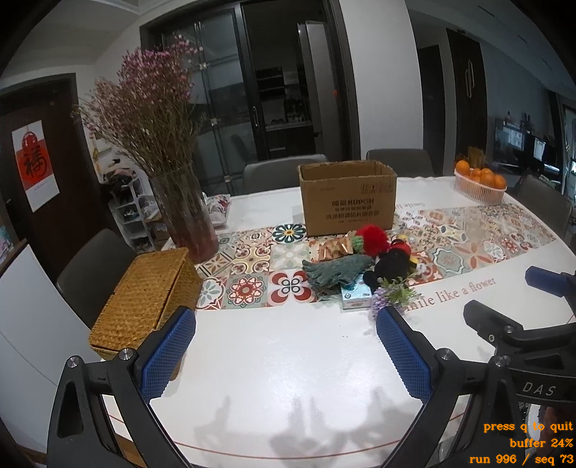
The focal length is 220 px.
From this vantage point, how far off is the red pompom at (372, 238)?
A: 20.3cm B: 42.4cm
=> B: 42.4cm
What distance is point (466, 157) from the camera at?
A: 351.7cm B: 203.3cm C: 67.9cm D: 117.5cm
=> B: 203.3cm
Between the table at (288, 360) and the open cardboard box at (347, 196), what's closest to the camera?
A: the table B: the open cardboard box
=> A: the table
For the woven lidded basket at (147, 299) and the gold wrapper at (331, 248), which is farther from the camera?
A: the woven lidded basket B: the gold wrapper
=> B: the gold wrapper
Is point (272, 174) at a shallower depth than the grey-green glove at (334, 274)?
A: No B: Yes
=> A: No
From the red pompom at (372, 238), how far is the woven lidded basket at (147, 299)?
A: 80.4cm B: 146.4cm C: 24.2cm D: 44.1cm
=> D: 44.1cm
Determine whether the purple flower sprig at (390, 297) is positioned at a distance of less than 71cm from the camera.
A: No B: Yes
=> B: Yes
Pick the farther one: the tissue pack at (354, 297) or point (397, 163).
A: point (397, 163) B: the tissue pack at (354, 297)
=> A: point (397, 163)
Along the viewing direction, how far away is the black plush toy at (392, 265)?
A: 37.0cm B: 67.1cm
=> A: 37.0cm
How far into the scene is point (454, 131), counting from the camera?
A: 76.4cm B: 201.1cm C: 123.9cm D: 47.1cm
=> B: 201.1cm
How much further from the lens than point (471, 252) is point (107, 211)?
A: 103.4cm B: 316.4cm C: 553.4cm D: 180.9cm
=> A: 103.4cm
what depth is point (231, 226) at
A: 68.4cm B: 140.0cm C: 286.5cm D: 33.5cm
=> A: 68.4cm
